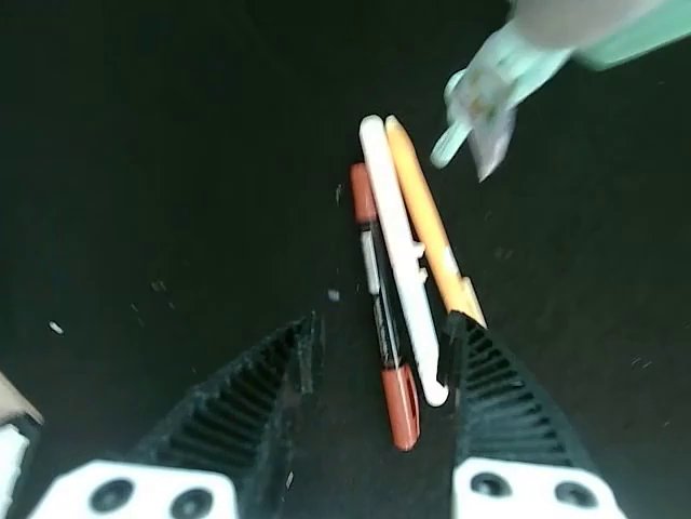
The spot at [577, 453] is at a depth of 0.08 m.
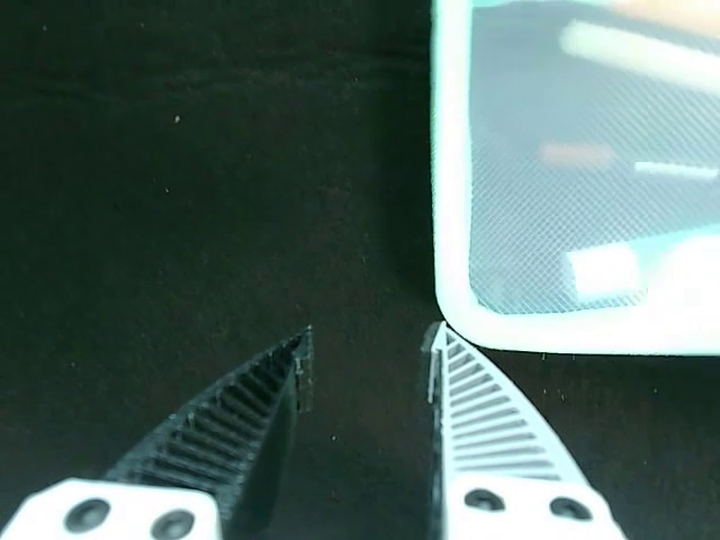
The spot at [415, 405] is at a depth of 0.22 m.
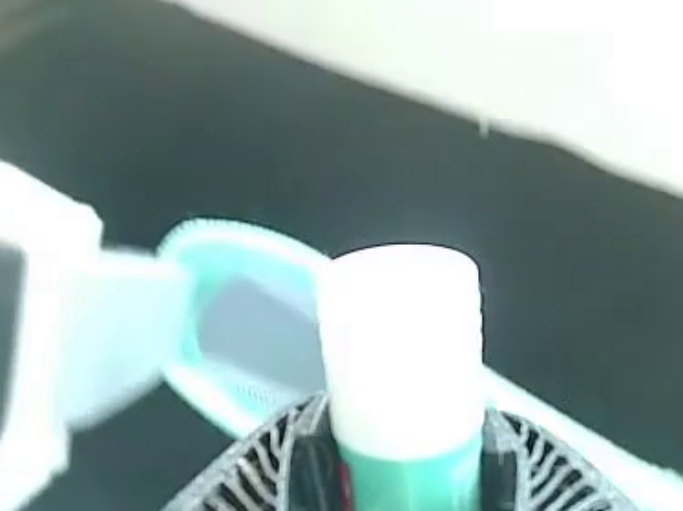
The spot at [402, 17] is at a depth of 0.50 m.
